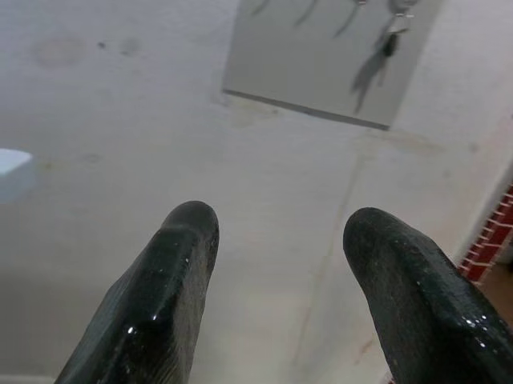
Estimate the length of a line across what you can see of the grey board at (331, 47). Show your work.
Real size ~ 29.3 cm
Edges: (234, 30), (416, 63)
Size in pixels = sqrt((416 - 234)**2 + (63 - 30)**2) = 185 px
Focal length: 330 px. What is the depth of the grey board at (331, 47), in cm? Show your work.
Depth = focal length * real size / size in pixels = 330 * 29.3 / 185 = 52.3 cm
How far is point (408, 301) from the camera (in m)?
0.067
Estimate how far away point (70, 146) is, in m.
0.523
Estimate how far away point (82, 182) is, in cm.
55.3
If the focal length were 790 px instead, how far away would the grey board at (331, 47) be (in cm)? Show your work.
Depth = focal length * real size / size in pixels = 790 * 29.3 / 185 = 125.1 cm
